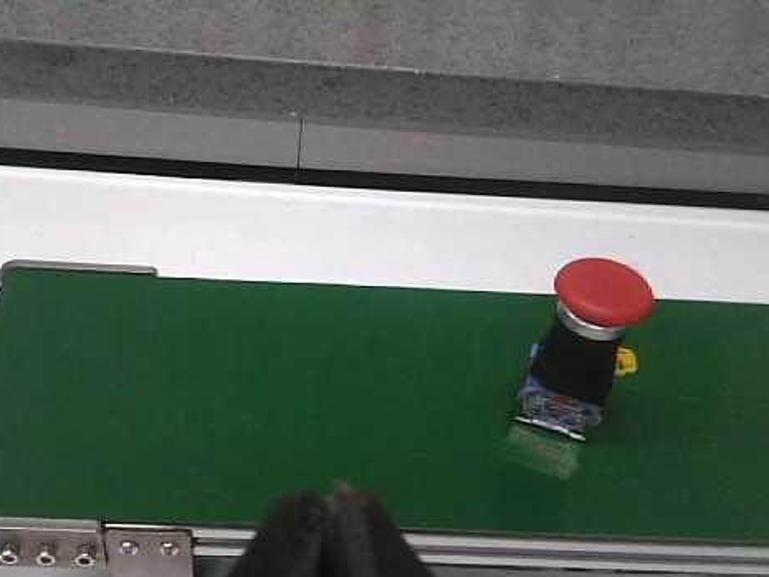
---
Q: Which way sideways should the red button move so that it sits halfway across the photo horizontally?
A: left
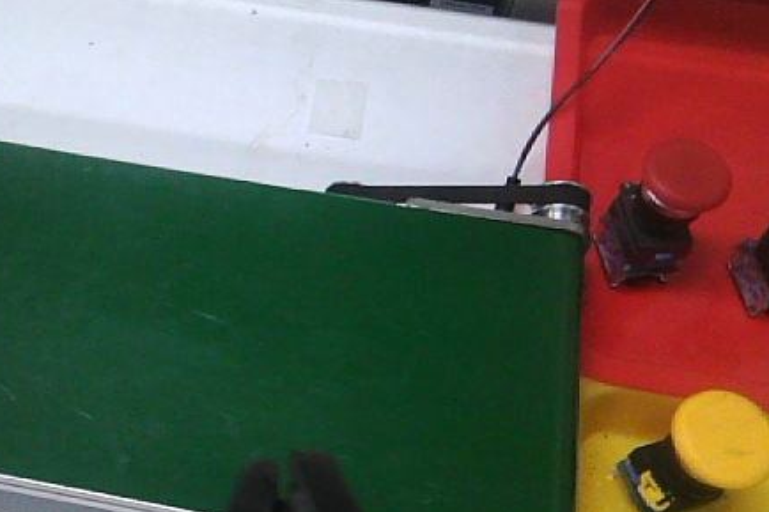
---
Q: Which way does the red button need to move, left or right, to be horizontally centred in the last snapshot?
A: left
